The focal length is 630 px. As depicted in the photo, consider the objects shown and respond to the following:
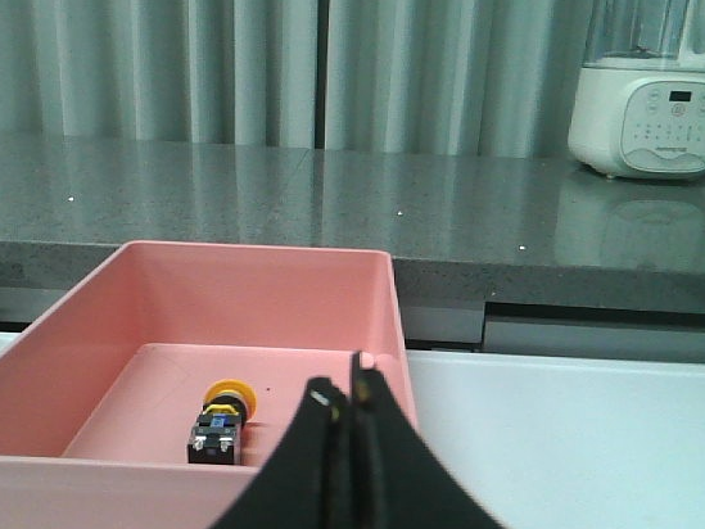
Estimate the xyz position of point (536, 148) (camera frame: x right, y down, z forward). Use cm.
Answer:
(33.5, -21.2, 116.3)

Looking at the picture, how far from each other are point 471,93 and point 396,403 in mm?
1097

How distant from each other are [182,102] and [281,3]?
0.859 feet

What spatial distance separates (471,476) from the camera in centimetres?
44.4

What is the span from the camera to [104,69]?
1162 mm

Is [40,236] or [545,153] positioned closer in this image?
[40,236]

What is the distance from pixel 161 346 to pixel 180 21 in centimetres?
75.6

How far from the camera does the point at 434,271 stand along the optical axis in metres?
0.593

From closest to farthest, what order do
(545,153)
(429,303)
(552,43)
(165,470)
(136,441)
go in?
(165,470) < (136,441) < (429,303) < (552,43) < (545,153)

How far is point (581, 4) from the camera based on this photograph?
3.595 ft

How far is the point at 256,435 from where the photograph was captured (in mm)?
469

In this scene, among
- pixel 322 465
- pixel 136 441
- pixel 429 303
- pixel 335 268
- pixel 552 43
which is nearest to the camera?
pixel 322 465

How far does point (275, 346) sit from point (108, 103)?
31.70 inches

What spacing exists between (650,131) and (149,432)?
31.14 inches

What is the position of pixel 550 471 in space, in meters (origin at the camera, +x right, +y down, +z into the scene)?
(0.138, 0.145, 0.454)

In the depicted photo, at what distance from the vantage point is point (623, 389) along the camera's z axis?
0.566 meters

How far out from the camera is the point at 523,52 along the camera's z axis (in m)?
1.113

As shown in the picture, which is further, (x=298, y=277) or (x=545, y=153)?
(x=545, y=153)

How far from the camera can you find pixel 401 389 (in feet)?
1.163

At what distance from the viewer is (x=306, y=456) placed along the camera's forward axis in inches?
3.32

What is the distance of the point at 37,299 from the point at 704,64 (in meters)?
0.912

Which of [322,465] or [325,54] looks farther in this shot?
[325,54]

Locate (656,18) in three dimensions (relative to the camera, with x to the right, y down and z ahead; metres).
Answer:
(0.446, -0.361, 0.939)
